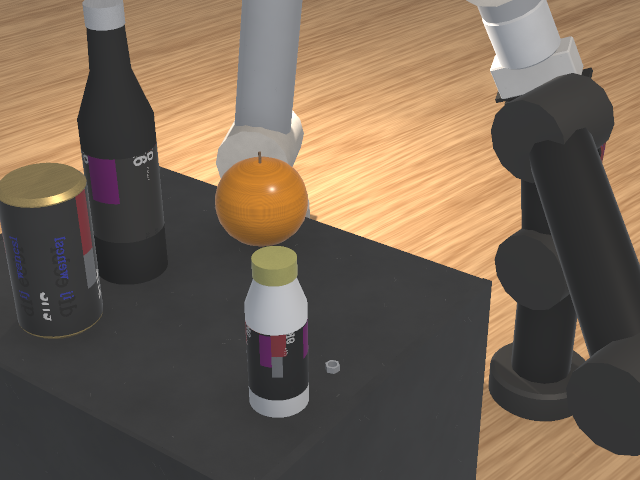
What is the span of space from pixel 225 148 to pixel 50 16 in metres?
1.018

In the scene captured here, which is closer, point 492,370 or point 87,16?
point 87,16

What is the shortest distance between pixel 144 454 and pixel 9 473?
19.1 cm

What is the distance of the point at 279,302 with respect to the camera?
716mm

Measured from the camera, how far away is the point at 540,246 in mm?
1032

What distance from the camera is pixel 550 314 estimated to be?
1081mm

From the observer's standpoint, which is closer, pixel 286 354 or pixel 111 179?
pixel 286 354

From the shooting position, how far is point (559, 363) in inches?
43.83

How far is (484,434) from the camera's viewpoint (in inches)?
43.68

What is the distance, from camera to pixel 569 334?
110.2 cm

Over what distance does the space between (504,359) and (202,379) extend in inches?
18.08

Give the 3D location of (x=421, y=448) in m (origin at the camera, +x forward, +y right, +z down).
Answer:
(0.888, 0.082, 0.169)

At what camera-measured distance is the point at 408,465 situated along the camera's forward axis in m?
0.876

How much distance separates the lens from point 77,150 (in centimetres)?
169.1

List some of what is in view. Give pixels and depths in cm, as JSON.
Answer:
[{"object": "can", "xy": [50, 249], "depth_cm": 79.9}]

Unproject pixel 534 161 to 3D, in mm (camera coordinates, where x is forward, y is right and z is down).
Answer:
(988, 193, -71)

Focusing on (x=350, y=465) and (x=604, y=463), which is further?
(x=604, y=463)

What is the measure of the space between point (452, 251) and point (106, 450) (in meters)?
0.736
